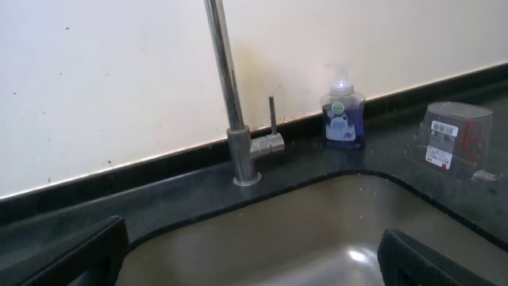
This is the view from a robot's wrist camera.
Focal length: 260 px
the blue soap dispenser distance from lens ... 49.7 cm
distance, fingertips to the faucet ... 32.0 cm
